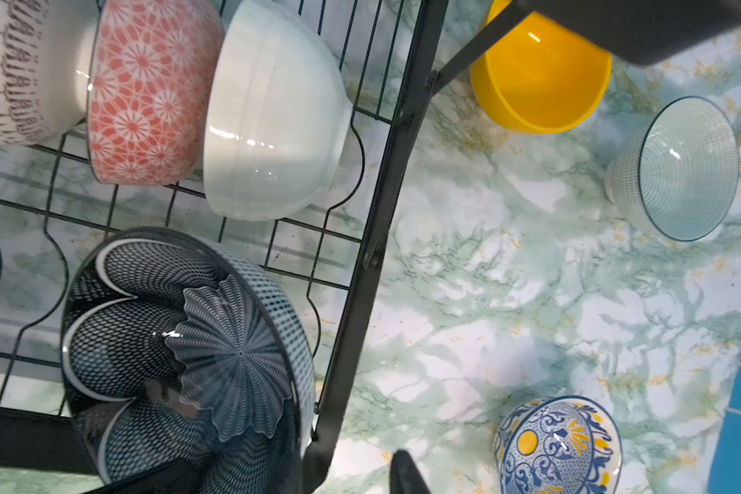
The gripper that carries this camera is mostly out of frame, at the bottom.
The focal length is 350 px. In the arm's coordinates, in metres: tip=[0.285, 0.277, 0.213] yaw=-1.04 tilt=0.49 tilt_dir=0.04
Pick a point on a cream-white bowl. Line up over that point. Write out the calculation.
Cream-white bowl: pixel (280, 107)
Going straight down, the gripper lands at: (280, 328)
Gap right in the image ≈ -0.008 m
Gap up in the image ≈ 0.121 m
Image right, in the arm's axes = (cos(yaw), sin(yaw)) = (cos(-1.04), sin(-1.04)) = (0.506, -0.862)
Image up, in the arm's axes = (-sin(yaw), cos(yaw)) = (0.862, 0.506)
Move = gap right × image right + gap up × image up = -0.008 × (0.506, -0.862) + 0.121 × (0.862, 0.506) = (0.100, 0.068) m
Target = tip + move = (0.285, 0.277) + (0.100, 0.068) = (0.385, 0.345) m
Length of the move = √(0.100² + 0.068²) = 0.121 m
Already lined up (within 0.02 m)? 0.121 ≥ 0.02, so no
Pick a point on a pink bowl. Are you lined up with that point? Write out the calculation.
Pink bowl: pixel (158, 44)
Going straight down, the gripper lands at: (280, 328)
Gap right in the image ≈ -0.061 m
Gap up in the image ≈ 0.140 m
Image right, in the arm's axes = (cos(yaw), sin(yaw)) = (cos(-1.04), sin(-1.04)) = (0.506, -0.862)
Image up, in the arm's axes = (-sin(yaw), cos(yaw)) = (0.862, 0.506)
Move = gap right × image right + gap up × image up = -0.061 × (0.506, -0.862) + 0.140 × (0.862, 0.506) = (0.090, 0.123) m
Target = tip + move = (0.285, 0.277) + (0.090, 0.123) = (0.375, 0.400) m
Length of the move = √(0.090² + 0.123²) = 0.152 m
Lined up (within 0.02 m)? 0.152 ≥ 0.02, so no
